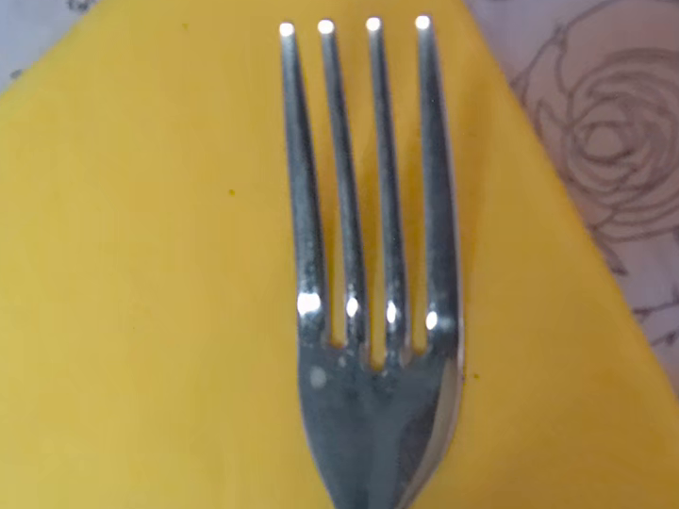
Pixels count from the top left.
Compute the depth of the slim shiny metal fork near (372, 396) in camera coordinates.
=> roughly 82 mm
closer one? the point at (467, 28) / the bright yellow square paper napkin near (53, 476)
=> the point at (467, 28)
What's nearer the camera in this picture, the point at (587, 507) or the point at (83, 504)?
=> the point at (587, 507)
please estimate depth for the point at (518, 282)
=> roughly 80 mm
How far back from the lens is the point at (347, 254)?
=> roughly 83 mm
